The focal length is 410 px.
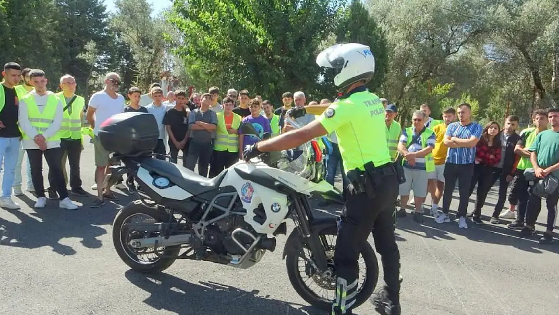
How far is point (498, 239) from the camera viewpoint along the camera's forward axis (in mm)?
5909

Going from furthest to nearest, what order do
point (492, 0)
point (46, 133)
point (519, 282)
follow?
point (492, 0)
point (46, 133)
point (519, 282)

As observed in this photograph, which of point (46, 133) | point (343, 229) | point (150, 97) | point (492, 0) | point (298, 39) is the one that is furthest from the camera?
point (492, 0)

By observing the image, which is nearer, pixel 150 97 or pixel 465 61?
pixel 150 97

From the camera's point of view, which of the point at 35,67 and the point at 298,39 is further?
the point at 35,67

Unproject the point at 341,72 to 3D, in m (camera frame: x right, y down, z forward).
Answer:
(0.43, -0.59, 2.88)

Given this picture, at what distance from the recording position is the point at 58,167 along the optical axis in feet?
19.6

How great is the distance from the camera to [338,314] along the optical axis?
3072mm

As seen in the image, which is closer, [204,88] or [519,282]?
[519,282]

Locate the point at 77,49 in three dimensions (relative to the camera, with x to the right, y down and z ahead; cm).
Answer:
(-2238, -1196, 4609)

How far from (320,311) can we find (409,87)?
21.5m

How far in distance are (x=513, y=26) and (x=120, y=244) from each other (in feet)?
67.6

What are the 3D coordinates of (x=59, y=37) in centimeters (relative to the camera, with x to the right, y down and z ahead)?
(-2307, -1259, 4347)

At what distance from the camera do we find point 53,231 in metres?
5.02

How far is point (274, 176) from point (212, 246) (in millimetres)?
850

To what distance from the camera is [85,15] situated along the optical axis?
47159mm

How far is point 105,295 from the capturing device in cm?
348

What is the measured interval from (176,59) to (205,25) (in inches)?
710

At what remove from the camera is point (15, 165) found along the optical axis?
600cm

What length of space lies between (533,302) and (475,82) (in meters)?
20.3

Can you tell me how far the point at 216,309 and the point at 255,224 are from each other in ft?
2.48

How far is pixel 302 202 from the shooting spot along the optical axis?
330 centimetres

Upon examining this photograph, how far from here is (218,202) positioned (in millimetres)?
3489
